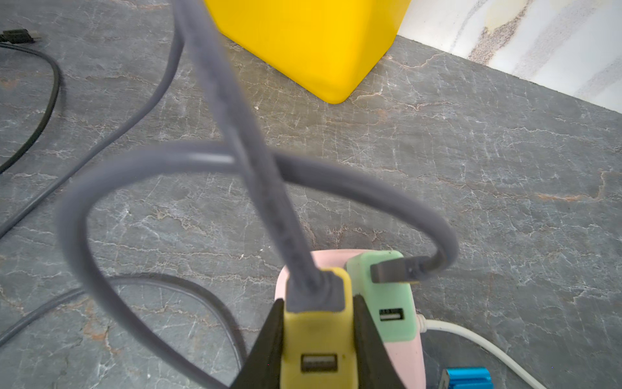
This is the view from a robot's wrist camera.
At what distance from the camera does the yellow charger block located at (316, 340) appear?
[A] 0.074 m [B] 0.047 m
[A]
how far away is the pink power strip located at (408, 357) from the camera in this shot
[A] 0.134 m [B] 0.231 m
[A]
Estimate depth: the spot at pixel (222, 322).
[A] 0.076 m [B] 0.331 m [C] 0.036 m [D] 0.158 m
[D]
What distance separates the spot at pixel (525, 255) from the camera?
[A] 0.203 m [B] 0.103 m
[A]
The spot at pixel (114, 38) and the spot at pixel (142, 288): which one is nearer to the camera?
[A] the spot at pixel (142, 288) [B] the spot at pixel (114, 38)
[A]
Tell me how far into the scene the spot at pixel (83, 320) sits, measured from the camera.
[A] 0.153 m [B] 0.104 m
[A]
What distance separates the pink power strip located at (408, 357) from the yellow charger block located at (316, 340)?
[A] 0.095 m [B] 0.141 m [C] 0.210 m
[A]
